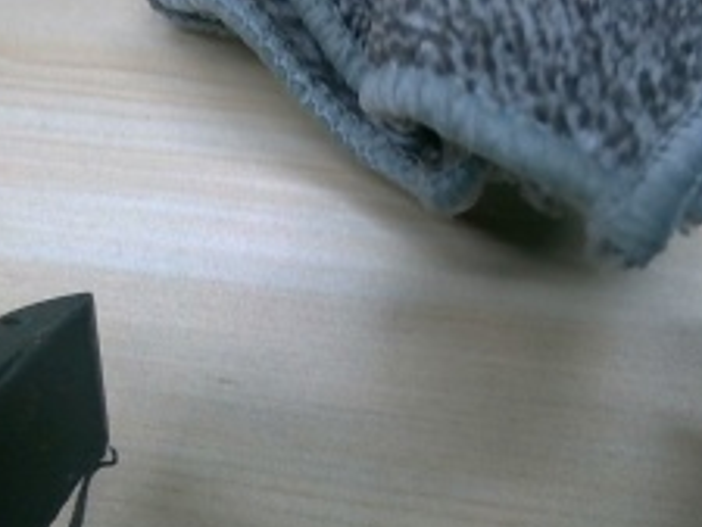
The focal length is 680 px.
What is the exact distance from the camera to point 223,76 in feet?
0.480

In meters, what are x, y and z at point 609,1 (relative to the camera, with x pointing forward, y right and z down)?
(0.074, 0.028, -0.029)

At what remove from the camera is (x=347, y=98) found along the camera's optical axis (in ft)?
0.404

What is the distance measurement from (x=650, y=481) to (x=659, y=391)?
15 mm

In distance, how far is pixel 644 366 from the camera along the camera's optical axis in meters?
0.109

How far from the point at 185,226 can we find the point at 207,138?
0.069ft

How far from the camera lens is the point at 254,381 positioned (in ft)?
0.368

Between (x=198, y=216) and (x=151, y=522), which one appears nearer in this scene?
(x=151, y=522)

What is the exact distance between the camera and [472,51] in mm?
71

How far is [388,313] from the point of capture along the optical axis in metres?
0.117

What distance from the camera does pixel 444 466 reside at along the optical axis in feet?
0.339

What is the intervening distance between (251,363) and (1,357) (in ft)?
0.165

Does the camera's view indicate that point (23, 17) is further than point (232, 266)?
Yes

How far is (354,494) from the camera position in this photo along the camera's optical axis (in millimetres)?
102

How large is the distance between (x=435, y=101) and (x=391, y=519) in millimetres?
62

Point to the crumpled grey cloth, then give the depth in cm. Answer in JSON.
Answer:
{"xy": [541, 38], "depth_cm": 7.0}

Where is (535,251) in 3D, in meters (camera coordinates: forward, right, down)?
(0.121, 0.033, -0.002)
